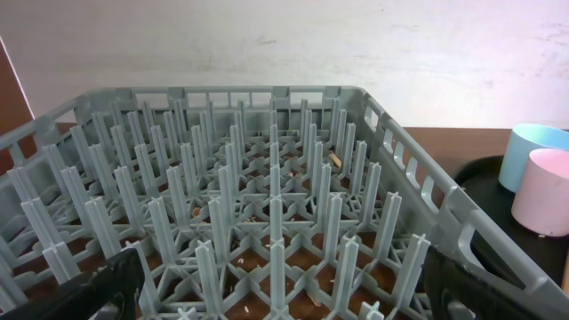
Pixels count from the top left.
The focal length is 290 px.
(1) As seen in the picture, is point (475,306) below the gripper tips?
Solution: yes
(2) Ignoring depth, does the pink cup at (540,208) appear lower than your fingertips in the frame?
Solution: no
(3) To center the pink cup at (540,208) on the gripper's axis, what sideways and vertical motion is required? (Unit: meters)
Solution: right: 0.297m, down: 0.124m
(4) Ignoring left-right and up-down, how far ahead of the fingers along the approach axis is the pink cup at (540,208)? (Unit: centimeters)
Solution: around 20.5cm
